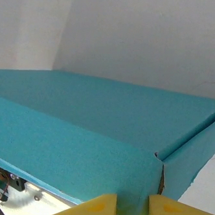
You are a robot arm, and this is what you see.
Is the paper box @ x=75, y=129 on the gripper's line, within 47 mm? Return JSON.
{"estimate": true}
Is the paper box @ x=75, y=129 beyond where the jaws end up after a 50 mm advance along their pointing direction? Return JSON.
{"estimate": false}
